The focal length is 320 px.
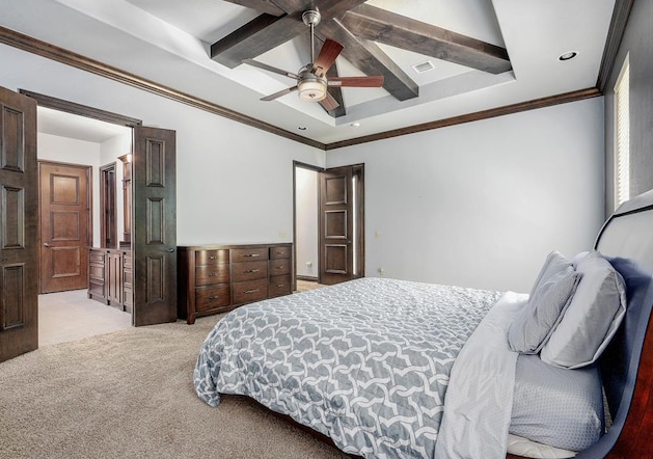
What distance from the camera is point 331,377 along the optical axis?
58.4 inches

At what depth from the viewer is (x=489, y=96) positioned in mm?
3948

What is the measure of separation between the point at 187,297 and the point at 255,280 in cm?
95

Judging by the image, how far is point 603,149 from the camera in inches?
145

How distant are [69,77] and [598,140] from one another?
18.9 feet

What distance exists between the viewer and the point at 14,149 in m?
2.68

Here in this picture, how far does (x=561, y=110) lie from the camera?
393 centimetres

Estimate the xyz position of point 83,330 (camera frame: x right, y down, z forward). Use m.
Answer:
(-2.63, 1.10, 3.47)

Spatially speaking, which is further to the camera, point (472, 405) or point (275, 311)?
point (275, 311)

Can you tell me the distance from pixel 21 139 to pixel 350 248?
4511 millimetres

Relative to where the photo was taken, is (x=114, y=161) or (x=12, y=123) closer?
(x=12, y=123)

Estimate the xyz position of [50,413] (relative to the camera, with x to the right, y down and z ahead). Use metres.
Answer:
(-1.63, 1.09, 1.89)

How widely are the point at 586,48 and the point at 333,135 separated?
3576mm

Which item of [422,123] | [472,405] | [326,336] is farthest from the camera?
[422,123]

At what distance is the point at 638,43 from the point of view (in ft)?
6.86

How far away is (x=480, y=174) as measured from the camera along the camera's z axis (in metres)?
4.51

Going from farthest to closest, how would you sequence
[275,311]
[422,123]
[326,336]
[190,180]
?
[422,123] → [190,180] → [275,311] → [326,336]

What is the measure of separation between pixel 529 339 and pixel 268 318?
4.30ft

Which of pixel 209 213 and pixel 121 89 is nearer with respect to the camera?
pixel 121 89

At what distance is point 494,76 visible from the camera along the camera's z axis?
12.1 ft

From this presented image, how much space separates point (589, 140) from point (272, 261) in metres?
4.27

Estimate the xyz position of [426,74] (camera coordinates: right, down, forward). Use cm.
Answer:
(125, -195, 400)

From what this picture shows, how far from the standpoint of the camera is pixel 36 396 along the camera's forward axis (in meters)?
2.08
